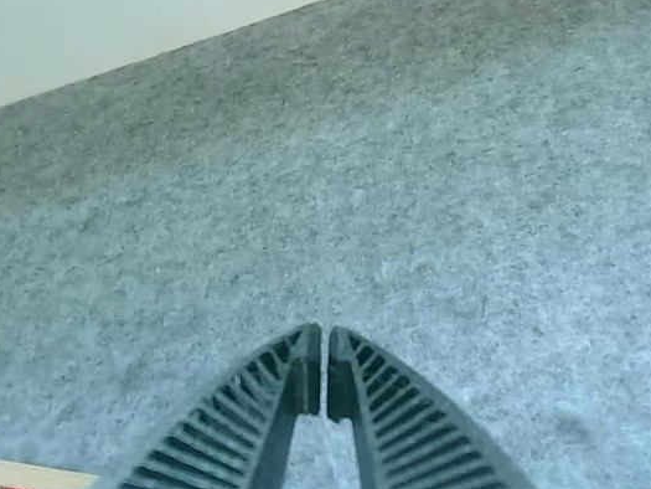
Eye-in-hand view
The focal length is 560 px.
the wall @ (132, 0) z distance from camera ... 36 cm
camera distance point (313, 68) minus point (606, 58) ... 6 cm
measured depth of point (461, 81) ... 29 cm
